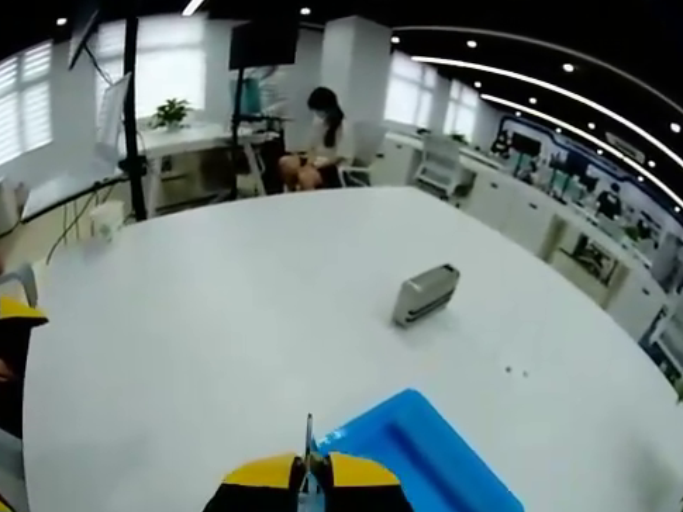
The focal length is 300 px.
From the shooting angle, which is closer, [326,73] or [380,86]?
[326,73]

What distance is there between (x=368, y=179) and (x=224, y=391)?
6.756 ft

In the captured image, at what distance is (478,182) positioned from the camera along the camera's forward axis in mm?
2372

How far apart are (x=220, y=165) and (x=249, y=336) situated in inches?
93.41

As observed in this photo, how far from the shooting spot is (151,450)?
181 mm

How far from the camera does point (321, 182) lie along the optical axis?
6.630 feet

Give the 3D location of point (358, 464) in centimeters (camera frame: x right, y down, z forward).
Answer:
(0.8, 7.0, 8.4)

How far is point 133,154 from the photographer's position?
62.3 cm

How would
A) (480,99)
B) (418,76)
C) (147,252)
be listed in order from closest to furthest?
(147,252)
(418,76)
(480,99)

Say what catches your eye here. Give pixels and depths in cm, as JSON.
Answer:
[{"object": "container", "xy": [425, 478], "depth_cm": 20.7}]

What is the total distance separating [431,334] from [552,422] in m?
0.221

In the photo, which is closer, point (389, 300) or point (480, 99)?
point (389, 300)

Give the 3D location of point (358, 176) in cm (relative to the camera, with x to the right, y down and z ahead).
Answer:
(13.0, -58.3, 212.5)

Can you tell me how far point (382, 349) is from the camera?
13.74 inches

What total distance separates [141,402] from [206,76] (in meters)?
4.333

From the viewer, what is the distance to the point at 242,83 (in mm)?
1446

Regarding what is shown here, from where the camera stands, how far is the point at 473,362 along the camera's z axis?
1.164 ft

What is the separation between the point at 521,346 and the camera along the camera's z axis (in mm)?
400
